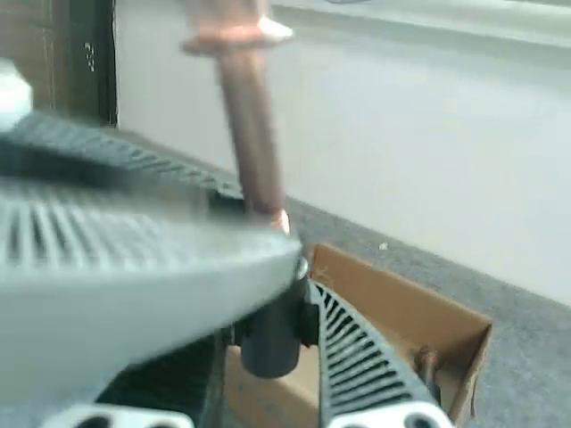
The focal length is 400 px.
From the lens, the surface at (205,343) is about 0.096 meters away.
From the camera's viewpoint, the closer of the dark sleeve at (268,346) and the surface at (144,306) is the surface at (144,306).
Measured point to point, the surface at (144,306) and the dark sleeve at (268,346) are 0.058 meters apart.
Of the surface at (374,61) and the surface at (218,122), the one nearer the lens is the surface at (374,61).
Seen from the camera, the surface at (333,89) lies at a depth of 0.493 meters.
